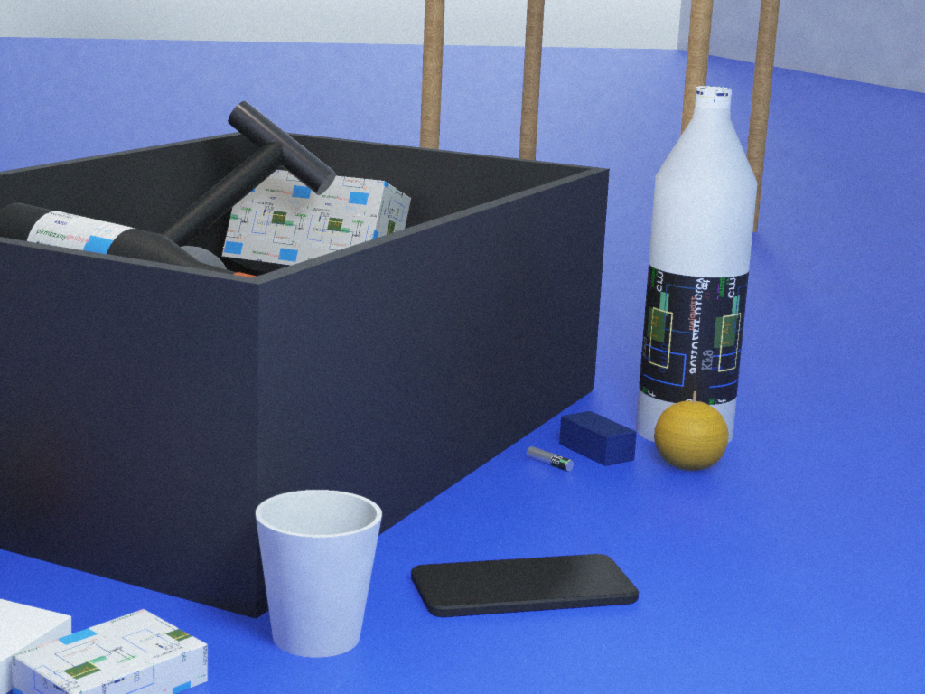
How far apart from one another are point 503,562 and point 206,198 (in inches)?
18.78

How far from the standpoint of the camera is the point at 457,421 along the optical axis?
47.19 inches

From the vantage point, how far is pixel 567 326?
54.75 inches

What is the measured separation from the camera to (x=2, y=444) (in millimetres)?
1026

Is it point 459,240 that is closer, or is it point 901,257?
point 459,240

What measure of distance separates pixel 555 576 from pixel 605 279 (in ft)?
3.225

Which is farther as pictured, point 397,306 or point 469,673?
point 397,306

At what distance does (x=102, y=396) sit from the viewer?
0.977 m

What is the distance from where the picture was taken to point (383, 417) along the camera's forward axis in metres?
1.080

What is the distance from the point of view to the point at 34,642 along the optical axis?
87.3cm

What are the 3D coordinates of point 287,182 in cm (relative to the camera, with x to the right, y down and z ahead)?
(-17.3, -16.3, 148.3)

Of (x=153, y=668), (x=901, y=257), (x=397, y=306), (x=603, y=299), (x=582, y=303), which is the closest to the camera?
(x=153, y=668)

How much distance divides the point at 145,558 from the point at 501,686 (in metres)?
0.261

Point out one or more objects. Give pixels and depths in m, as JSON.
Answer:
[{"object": "block", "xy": [597, 438], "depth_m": 1.272}, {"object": "battery", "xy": [550, 459], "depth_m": 1.259}]

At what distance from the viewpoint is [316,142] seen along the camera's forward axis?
1.547m

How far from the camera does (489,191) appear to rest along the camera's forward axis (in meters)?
1.473

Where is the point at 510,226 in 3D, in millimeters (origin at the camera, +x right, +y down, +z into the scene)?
(40, -99, 1234)

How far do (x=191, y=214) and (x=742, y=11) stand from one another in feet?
16.029
